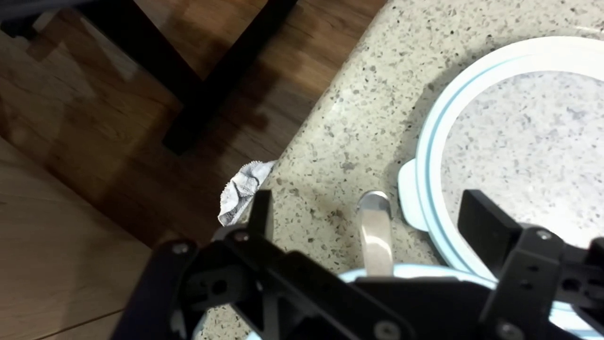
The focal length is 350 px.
Query: Depth of pixel x=96, y=162 from the viewer? Use inches.
Result: 47.0
Query: Depth of pixel x=581, y=81 from the viewer? Use inches.
Result: 9.4
Query: Depth of pixel x=206, y=169 from the viewer? Use inches.
Result: 45.4
Query: Depth of pixel x=415, y=226 from the viewer? Use inches.
Result: 8.6
Query: Depth of pixel x=335, y=261 from the viewer? Use inches.
Result: 9.1
Query: Depth of pixel x=524, y=307 from the viewer? Use inches.
Result: 3.0
Query: Please report the distance between the lens and pixel x=211, y=54. Use inches.
Result: 50.0
